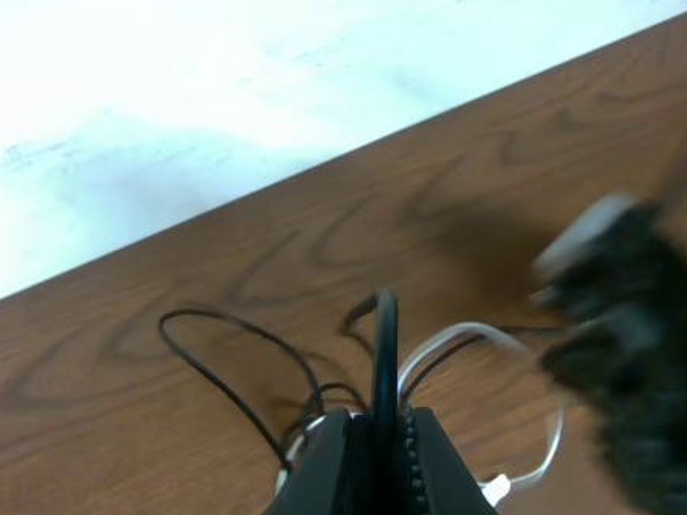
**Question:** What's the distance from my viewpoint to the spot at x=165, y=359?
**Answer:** 0.461 meters

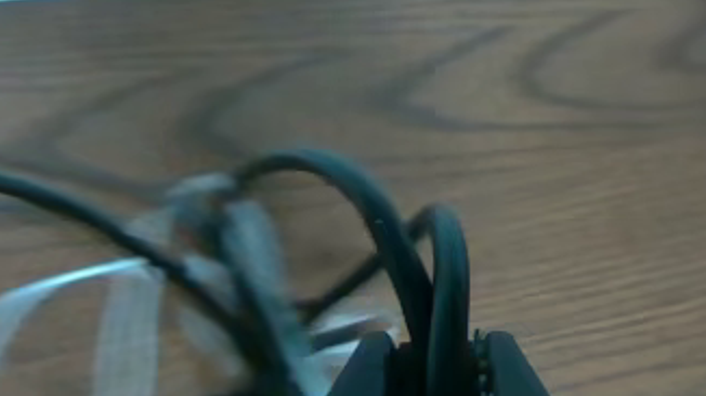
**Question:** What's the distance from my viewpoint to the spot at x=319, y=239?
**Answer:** 0.400 meters

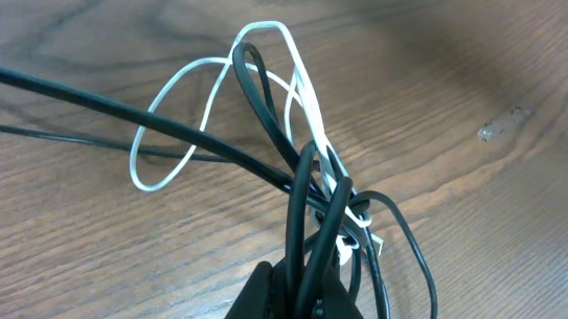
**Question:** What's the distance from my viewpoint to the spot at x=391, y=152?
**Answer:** 0.310 meters

